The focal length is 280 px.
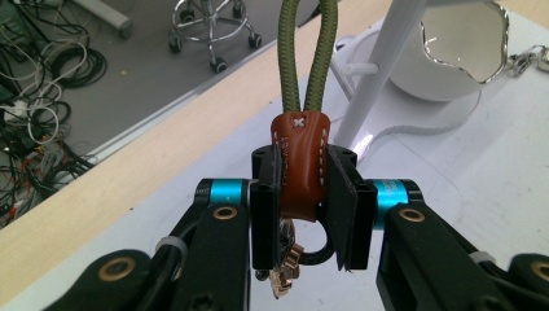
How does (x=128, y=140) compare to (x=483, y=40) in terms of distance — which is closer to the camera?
(x=483, y=40)

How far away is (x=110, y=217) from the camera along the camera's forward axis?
0.305m

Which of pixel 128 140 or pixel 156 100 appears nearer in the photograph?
pixel 128 140

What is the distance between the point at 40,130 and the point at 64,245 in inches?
40.63

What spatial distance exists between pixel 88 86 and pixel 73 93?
6.6cm

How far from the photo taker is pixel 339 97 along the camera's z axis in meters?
0.348

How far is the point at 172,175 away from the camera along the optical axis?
0.329 m

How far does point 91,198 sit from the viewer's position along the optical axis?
31.4 centimetres

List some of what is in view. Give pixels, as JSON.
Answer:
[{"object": "brown leather keychain", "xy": [298, 166]}]

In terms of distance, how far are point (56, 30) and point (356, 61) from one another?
1499 millimetres

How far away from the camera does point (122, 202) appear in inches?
12.31

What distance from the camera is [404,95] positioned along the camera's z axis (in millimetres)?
344

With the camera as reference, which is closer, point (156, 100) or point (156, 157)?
point (156, 157)

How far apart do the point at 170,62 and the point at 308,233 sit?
1.148m

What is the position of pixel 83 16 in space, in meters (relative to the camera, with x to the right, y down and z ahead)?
(-0.910, -0.664, 1.326)

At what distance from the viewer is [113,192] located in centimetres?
31.9

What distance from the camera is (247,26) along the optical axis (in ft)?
3.859

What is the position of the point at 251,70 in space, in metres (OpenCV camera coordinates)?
(-0.033, -0.122, 0.404)
